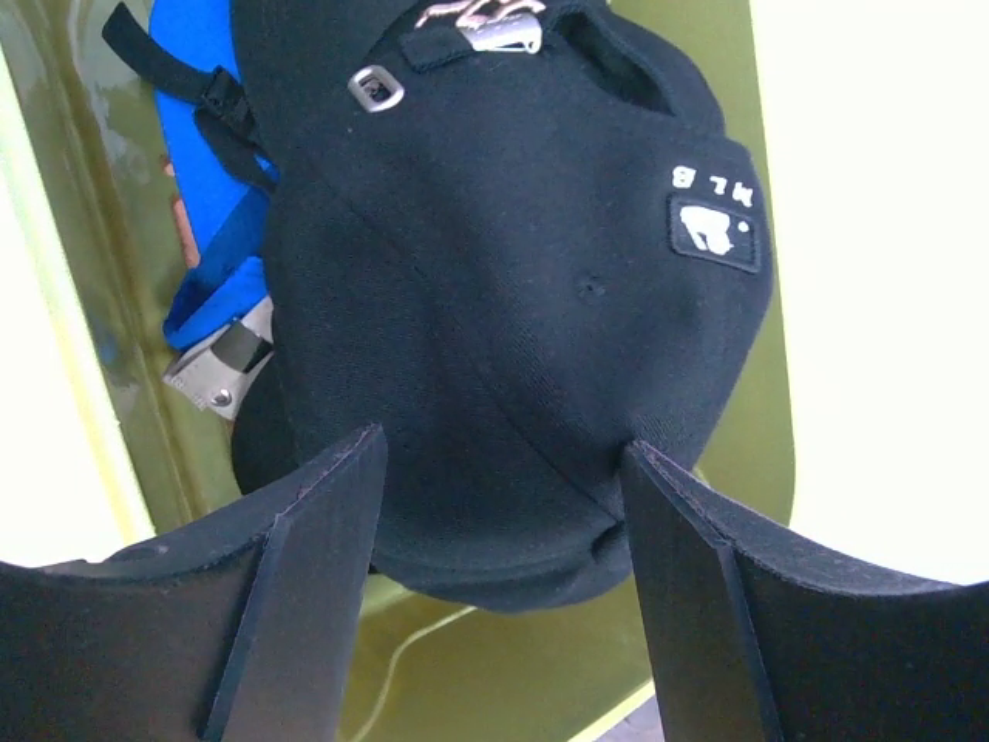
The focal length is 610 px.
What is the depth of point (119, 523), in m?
0.154
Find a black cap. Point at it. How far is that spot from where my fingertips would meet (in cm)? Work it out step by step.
Where the fingertips would meet: at (501, 451), depth ≈ 14.9 cm
Black cap: at (526, 279), depth ≈ 14.2 cm
Forward = object depth − fingertip depth = 14.2 − 14.9 = -0.7 cm
Right of the fingertips ≈ 0.6 cm
Down from the fingertips ≈ -4.1 cm
Straight-line distance = √(forward² + right² + down²) = √((-0.7)² + 0.6² + (-4.1)²) = 4.2 cm
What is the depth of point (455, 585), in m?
0.168
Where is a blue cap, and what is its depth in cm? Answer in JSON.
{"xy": [218, 232], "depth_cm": 23.7}
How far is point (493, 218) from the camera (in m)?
0.143
